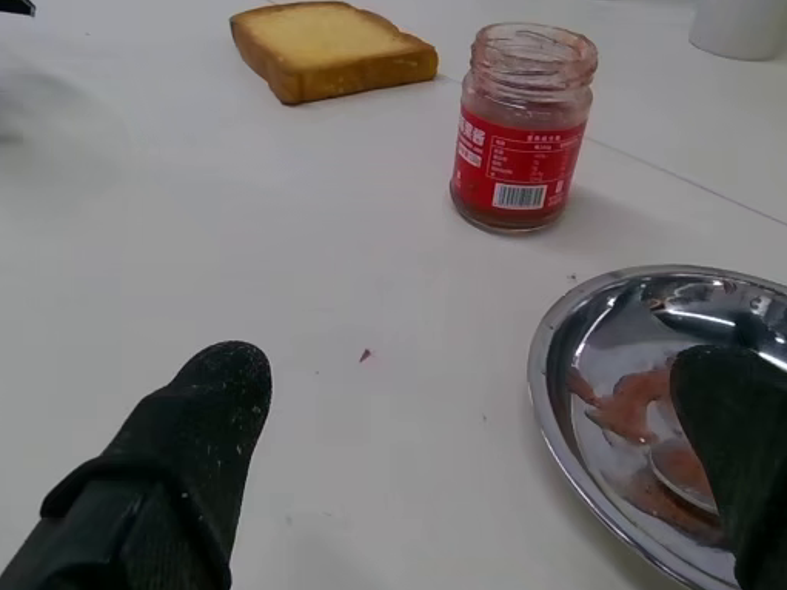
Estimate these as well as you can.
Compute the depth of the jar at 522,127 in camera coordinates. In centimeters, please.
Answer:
26.1 cm
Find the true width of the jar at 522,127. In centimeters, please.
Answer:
5.8 cm
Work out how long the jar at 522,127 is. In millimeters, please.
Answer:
92 mm
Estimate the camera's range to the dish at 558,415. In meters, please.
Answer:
0.190 m
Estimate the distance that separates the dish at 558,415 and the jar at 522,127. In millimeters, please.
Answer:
134 mm
